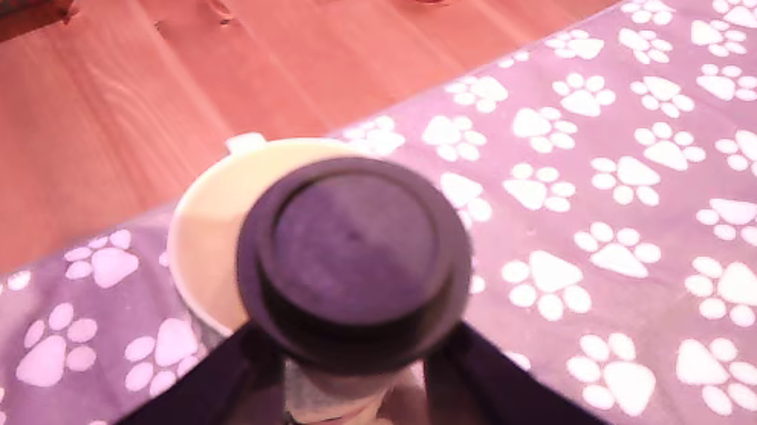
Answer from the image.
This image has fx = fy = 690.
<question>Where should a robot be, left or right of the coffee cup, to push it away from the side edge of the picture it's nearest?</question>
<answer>left</answer>
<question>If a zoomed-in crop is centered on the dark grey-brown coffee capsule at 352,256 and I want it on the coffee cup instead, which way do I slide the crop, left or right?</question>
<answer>left</answer>
